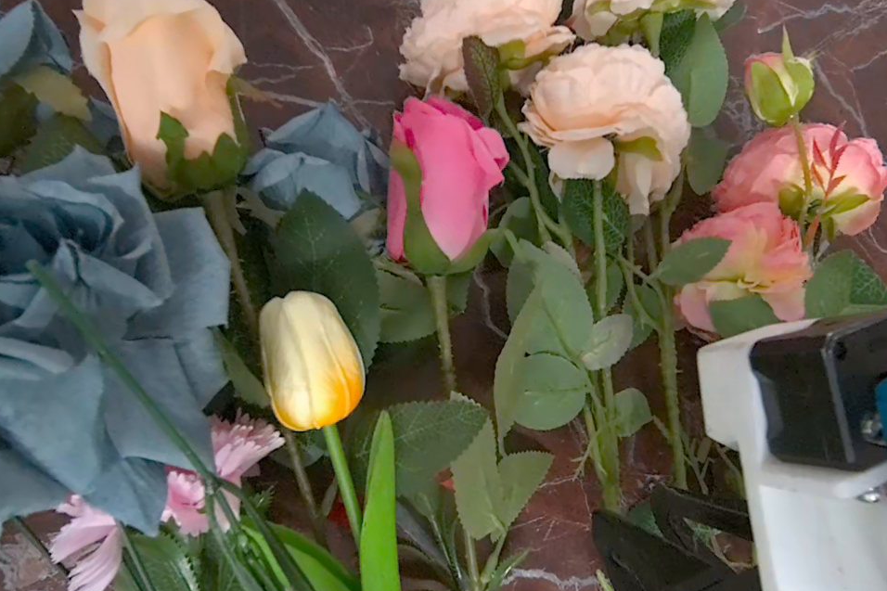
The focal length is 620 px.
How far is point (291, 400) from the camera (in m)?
0.202
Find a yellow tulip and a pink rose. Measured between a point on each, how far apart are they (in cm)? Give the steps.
Yellow tulip: pixel (314, 376), depth: about 20.2 cm
Pink rose: pixel (463, 155), depth: about 21.9 cm
Gap in the image plane: about 8.7 cm
Depth gap = 21.9 - 20.2 = 1.7 cm
Straight-line distance = sqrt(gap in the image plane^2 + depth gap^2) = sqrt(8.7^2 + 1.7^2) = 8.9 cm
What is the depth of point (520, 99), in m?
0.284
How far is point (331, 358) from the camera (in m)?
0.207
